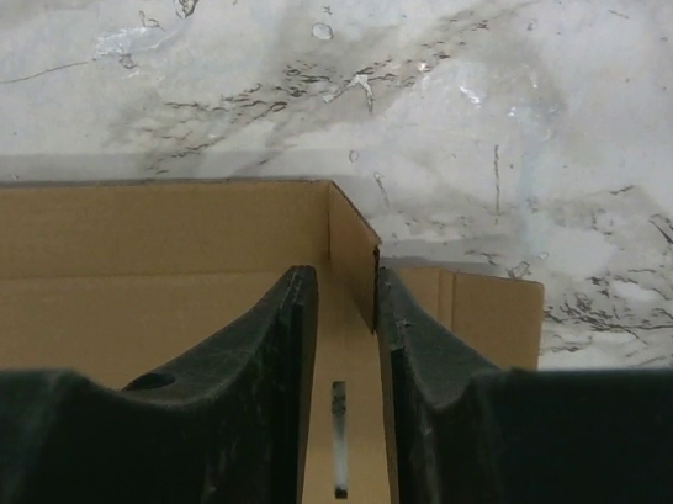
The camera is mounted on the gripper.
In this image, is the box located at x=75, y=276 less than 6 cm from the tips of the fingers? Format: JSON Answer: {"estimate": false}
